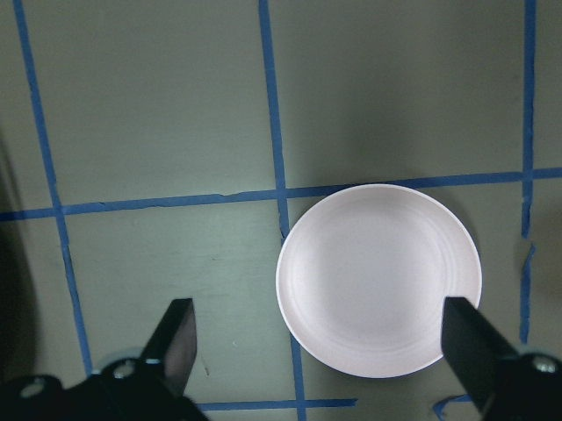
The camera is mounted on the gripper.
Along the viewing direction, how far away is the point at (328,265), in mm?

approx. 423 mm

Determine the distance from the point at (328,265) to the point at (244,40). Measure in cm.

approx. 23.6 cm

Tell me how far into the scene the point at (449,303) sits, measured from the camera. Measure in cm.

approx. 14.0 cm

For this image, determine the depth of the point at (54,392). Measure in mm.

approx. 93 mm

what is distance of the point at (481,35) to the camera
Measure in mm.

approx. 376 mm

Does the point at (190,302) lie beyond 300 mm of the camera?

no

